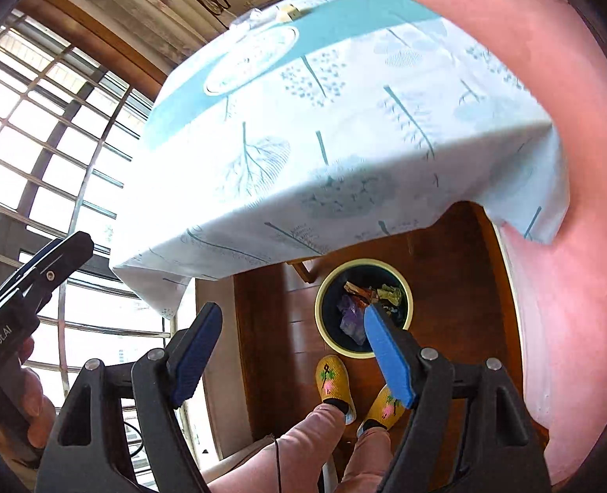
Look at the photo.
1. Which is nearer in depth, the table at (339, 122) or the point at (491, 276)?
Closer: the table at (339, 122)
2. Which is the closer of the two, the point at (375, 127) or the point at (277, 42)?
The point at (375, 127) is the nearer one.
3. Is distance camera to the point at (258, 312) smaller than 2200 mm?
Yes
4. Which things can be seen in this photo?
The photo shows a table covered with a patterned cloth, a bin containing refuse, a person's legs and slippers, a window with bars, a large pink surface, and black gripper parts with blue pads.
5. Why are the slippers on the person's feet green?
The slippers are not green; they are yellow.
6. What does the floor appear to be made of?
The floor appears to be made of dark reddish-brown wood or a wood-like material.
